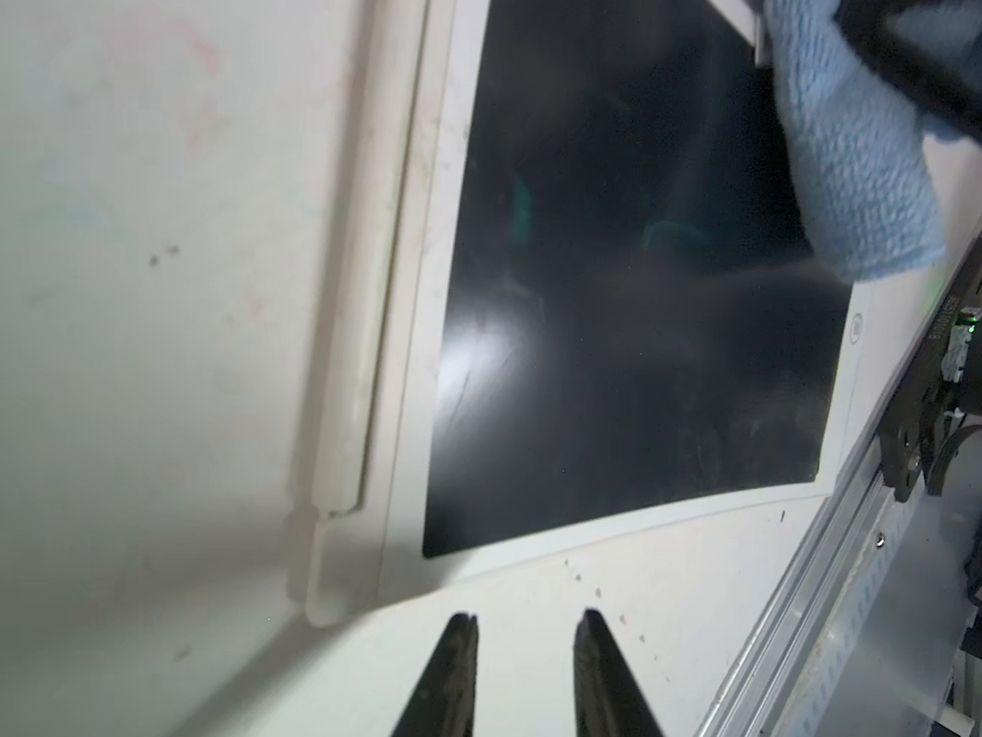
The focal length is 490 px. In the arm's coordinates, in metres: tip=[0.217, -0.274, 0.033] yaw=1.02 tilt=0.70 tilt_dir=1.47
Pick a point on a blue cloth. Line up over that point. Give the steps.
Blue cloth: at (853, 125)
Going straight down, the gripper lands at: (460, 568)
Gap right in the image ~ 0.123 m
Gap up in the image ~ 0.102 m
Image right, in the arm's axes = (cos(yaw), sin(yaw)) = (cos(1.02), sin(1.02)) = (0.523, 0.852)
Image up, in the arm's axes = (-sin(yaw), cos(yaw)) = (-0.852, 0.523)
Move = gap right * image right + gap up * image up = 0.123 * (0.523, 0.852) + 0.102 * (-0.852, 0.523) = (-0.023, 0.158) m
Goal = tip + move = (0.217, -0.274) + (-0.023, 0.158) = (0.194, -0.116) m
Length of the move = sqrt((-0.023)**2 + 0.158**2) = 0.160 m
Lined up before moving (within 0.02 m)? 0.160 >= 0.02, so no
